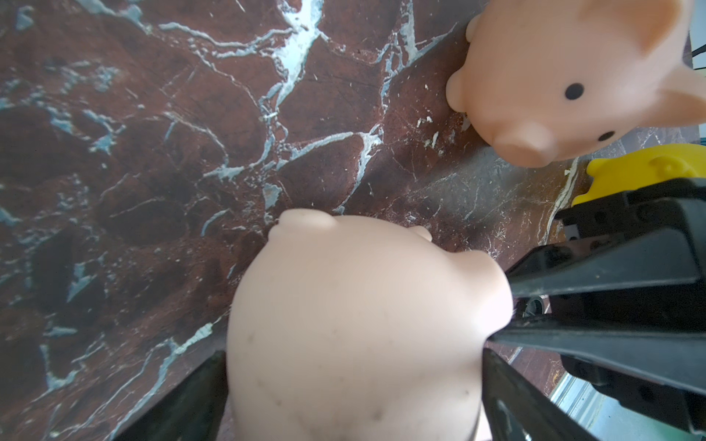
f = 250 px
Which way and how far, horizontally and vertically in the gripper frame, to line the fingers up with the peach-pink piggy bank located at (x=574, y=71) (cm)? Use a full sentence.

To line the gripper up with the peach-pink piggy bank located at (x=574, y=71) in its own frame, it should move 10.5 cm right and 9.4 cm up.

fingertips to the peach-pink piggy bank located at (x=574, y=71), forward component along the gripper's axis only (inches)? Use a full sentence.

The peach-pink piggy bank located at (x=574, y=71) lies ahead of the gripper tips, along the gripper axis, by 2.8 in.

